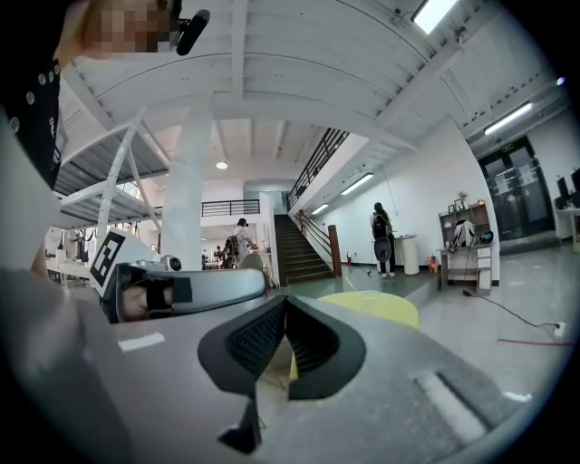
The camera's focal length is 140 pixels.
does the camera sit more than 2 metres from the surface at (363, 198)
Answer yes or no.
Yes.
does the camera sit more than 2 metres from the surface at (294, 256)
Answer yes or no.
Yes.
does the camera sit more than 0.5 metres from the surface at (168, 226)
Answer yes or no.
Yes.
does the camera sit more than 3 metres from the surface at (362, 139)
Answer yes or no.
No.
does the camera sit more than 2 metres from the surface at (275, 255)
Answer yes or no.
Yes.
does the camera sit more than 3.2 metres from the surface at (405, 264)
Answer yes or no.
No.
